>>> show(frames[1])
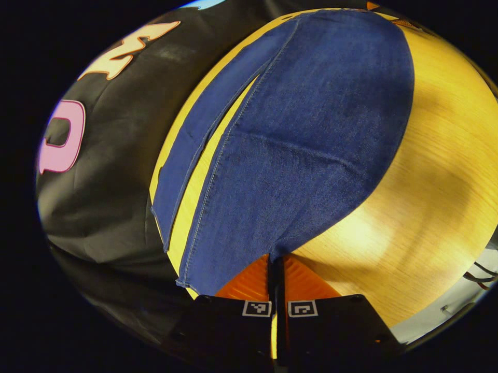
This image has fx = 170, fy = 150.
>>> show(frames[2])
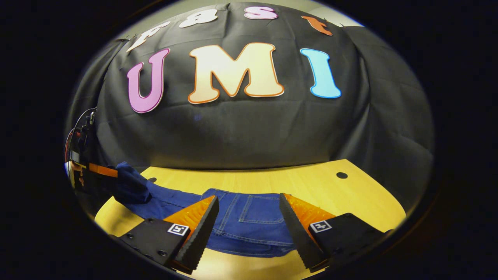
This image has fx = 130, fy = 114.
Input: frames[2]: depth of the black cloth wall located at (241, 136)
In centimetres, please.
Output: I'd say 46.5 cm.
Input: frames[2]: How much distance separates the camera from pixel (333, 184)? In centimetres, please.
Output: Approximately 37.2 cm.
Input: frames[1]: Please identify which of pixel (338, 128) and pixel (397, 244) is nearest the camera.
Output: Looks like pixel (397, 244).
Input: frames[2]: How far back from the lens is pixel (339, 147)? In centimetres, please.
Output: Estimated at 53.1 cm.
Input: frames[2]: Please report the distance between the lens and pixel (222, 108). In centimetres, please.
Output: The depth is 41.7 cm.
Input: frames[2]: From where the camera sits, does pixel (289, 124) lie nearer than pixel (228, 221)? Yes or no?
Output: no
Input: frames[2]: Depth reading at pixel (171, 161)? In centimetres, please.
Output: Around 50.4 cm.
